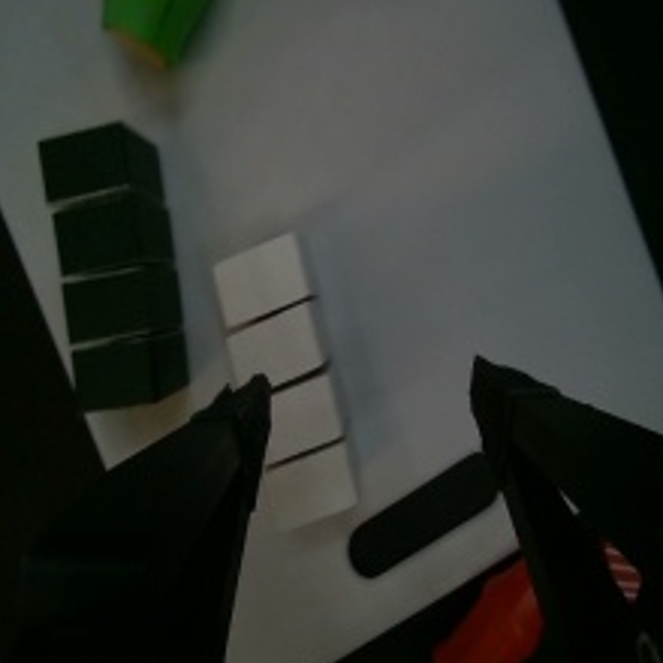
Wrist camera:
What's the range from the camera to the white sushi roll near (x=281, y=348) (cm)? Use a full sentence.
Relative to the camera, the white sushi roll near (x=281, y=348) sits at a depth of 20.0 centimetres.

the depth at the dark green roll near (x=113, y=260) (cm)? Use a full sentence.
The dark green roll near (x=113, y=260) appears at a camera distance of 20.1 centimetres.

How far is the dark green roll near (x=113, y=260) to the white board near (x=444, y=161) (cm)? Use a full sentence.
Between the dark green roll near (x=113, y=260) and the white board near (x=444, y=161), the distance is 15.2 centimetres.

